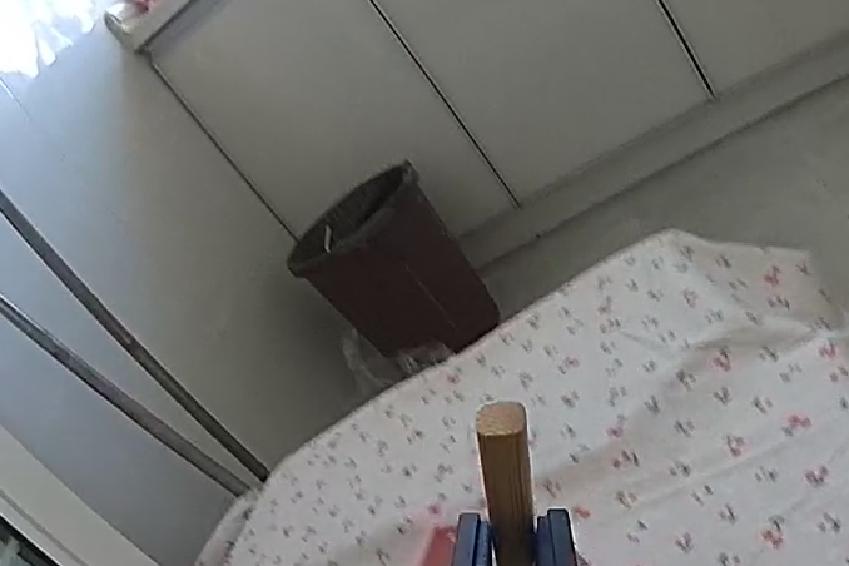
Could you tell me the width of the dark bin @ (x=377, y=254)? 21.6 centimetres
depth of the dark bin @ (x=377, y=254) 113.9 centimetres
